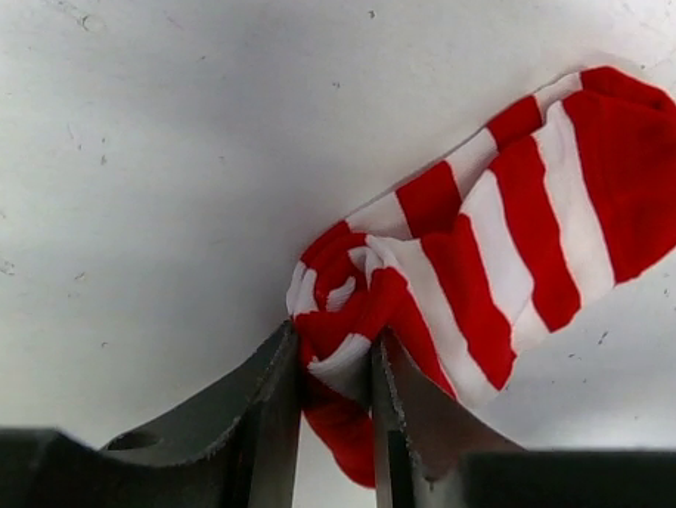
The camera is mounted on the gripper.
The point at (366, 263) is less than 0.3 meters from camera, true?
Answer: Yes
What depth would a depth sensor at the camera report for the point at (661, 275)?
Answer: 0.225 meters
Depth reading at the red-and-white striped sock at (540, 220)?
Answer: 0.164 meters
